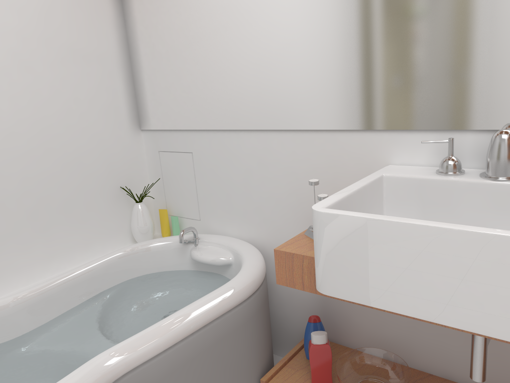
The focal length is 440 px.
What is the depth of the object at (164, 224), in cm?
225.8
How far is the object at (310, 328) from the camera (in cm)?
170.3
